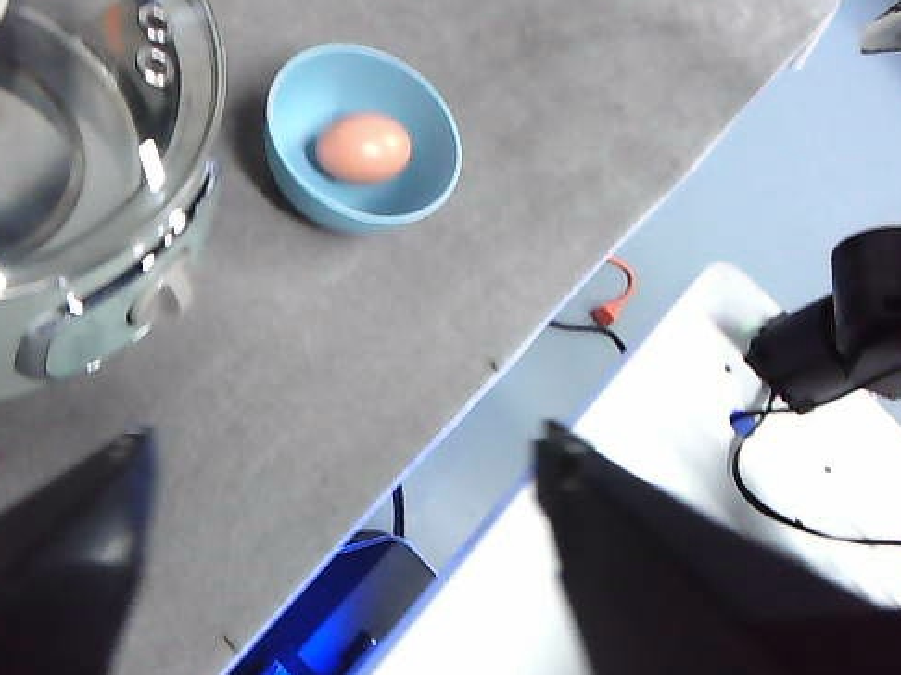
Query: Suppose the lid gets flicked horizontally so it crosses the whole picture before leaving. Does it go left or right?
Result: right
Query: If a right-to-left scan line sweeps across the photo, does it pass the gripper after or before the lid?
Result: before
